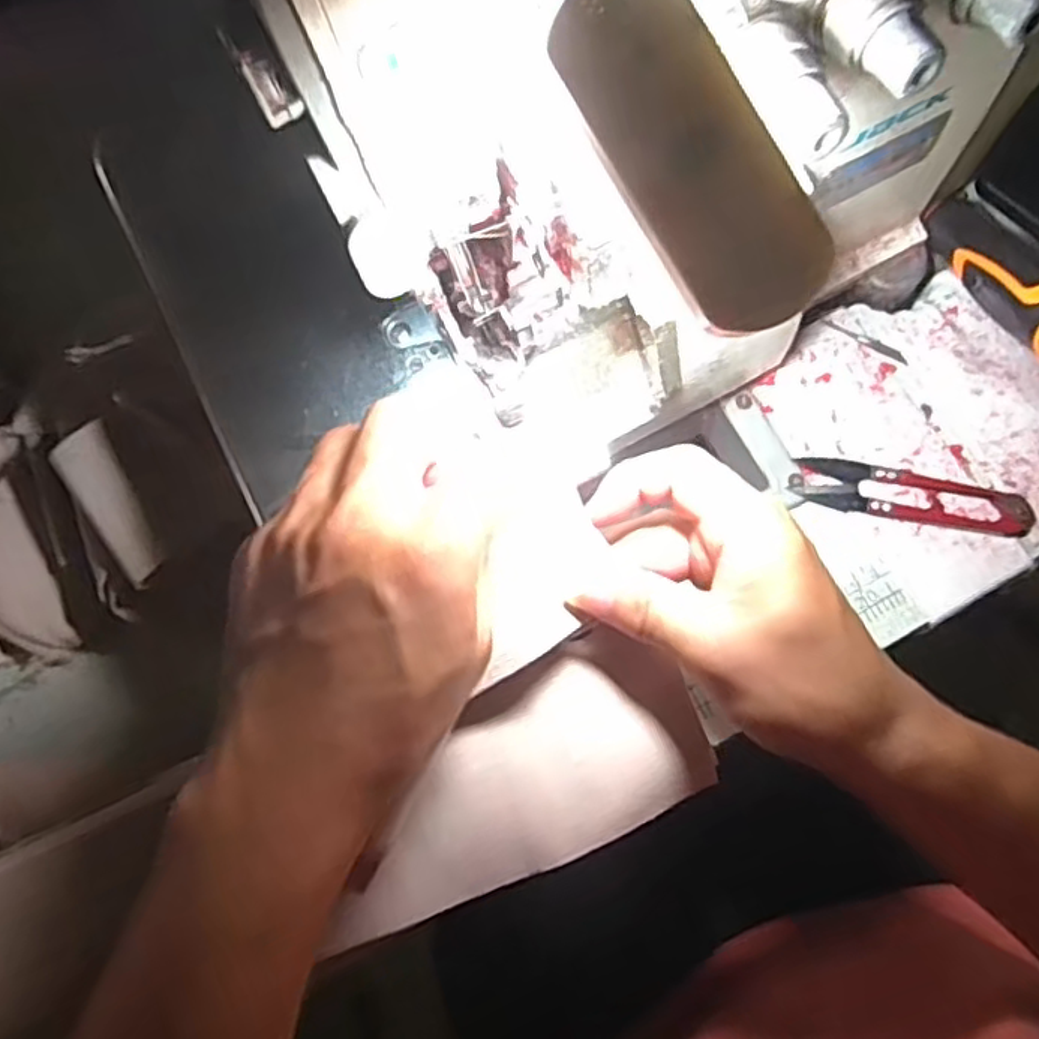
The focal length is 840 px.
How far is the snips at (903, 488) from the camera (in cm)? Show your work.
Opposite edges: (792, 477), (1037, 519)
Physical span ≈ 11.2 cm
Span in pixels = √((1037 - 792)² + (519 - 477)²) = 249 px
Depth = focal length × physical span / span in pixels = 840 × 11.2 / 249 = 37.8 cm
